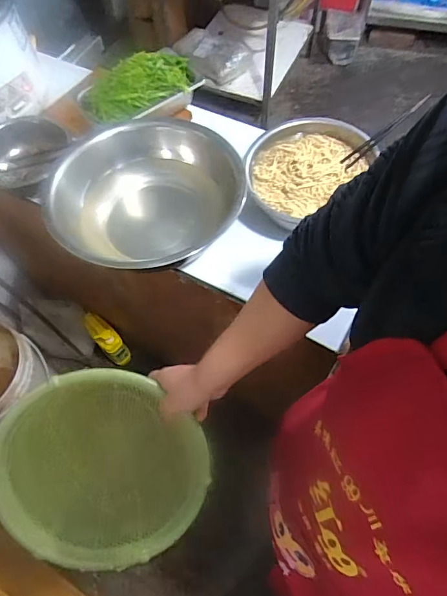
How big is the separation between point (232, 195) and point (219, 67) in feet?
4.714

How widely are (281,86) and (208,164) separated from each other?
5.695 ft

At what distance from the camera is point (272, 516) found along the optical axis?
60.6 centimetres

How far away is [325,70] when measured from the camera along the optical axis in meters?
2.378

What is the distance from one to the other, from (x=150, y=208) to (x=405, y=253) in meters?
0.661

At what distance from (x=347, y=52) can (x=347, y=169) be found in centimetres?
200.1

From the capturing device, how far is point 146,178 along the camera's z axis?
2.838ft

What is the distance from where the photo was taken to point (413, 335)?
29.6 centimetres

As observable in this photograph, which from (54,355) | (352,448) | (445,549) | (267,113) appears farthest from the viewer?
(267,113)

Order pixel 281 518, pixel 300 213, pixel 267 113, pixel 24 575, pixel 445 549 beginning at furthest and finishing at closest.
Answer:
pixel 267 113
pixel 24 575
pixel 300 213
pixel 281 518
pixel 445 549

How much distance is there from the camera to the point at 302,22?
7.755ft

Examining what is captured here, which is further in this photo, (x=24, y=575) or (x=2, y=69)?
(x=24, y=575)

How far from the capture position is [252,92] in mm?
2089

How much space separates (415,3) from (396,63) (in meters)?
0.300

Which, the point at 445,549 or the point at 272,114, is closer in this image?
the point at 445,549

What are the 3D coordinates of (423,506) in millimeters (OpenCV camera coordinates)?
(148, 154, 318)

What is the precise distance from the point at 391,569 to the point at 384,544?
2.1 cm

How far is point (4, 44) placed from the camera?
84.4 cm

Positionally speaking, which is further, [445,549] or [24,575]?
[24,575]

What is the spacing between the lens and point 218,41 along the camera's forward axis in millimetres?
2114

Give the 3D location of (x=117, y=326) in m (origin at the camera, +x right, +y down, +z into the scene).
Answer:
(-0.360, 0.098, 1.459)

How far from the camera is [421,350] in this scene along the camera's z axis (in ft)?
0.950

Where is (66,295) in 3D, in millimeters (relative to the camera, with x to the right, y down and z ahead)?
(-518, -10, 1417)
